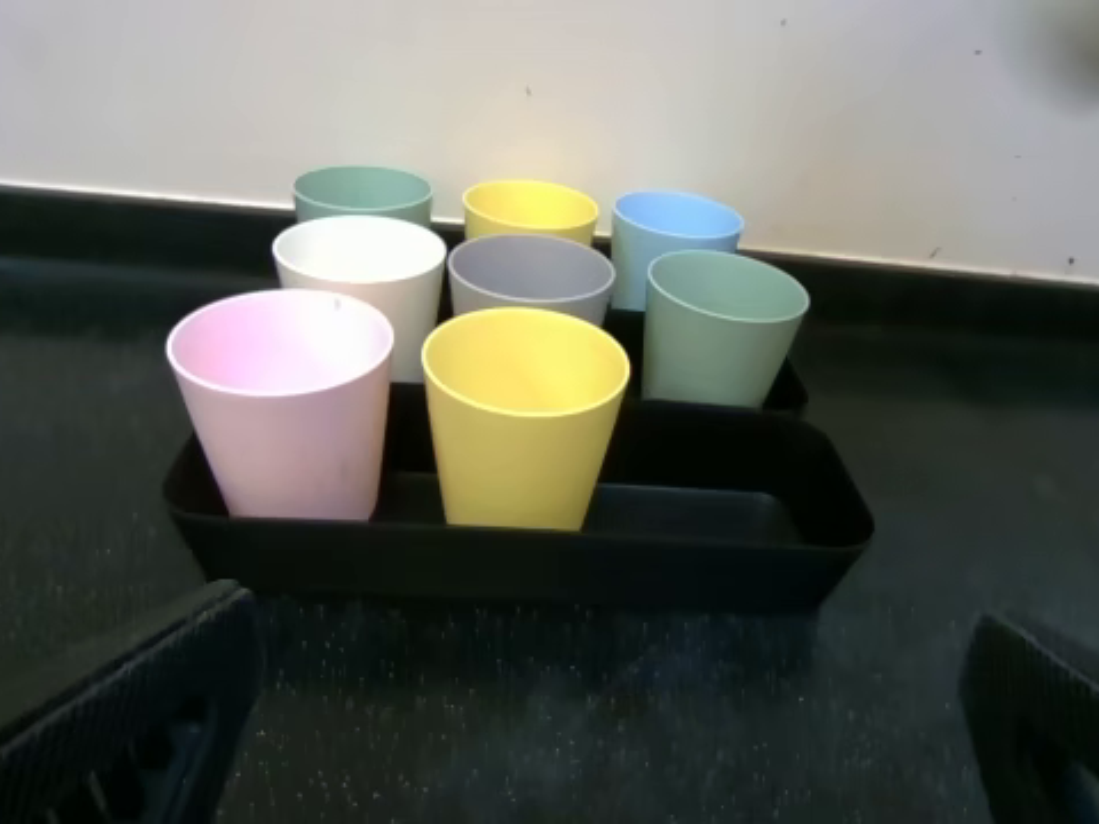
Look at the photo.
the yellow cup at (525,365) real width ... 6.7 cm.
